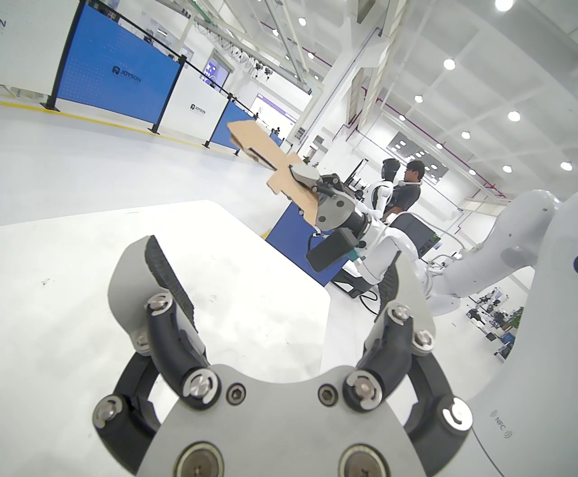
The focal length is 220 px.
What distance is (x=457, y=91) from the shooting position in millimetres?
6245

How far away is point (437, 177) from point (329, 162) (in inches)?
150.40

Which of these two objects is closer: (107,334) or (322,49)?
(107,334)

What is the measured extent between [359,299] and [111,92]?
4.031 metres

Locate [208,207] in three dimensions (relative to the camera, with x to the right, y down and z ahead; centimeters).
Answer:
(-26.3, -13.4, 77.6)

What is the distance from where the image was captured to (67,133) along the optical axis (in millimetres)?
1808

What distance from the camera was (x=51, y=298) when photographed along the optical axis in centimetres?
28.1

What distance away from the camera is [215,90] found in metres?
3.628

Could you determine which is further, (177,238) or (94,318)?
(177,238)

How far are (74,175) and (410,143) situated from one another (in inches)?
356.47

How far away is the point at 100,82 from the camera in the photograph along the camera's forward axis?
2230mm

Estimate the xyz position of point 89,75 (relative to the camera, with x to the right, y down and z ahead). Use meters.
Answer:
(-2.044, -1.797, 2.087)

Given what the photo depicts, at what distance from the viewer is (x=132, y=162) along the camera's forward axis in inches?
83.85

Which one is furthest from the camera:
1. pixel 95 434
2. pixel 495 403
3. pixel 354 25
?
pixel 354 25

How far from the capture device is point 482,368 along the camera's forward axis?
11.523ft

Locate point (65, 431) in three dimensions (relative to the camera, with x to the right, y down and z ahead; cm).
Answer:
(-22.2, 19.2, 19.3)

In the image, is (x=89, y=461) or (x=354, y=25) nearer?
(x=89, y=461)

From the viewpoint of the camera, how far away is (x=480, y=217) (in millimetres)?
6699

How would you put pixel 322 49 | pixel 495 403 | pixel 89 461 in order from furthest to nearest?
1. pixel 322 49
2. pixel 495 403
3. pixel 89 461

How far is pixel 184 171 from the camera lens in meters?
2.741

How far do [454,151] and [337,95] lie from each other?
4737mm

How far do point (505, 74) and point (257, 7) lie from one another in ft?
23.435

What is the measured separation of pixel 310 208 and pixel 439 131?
9.508m
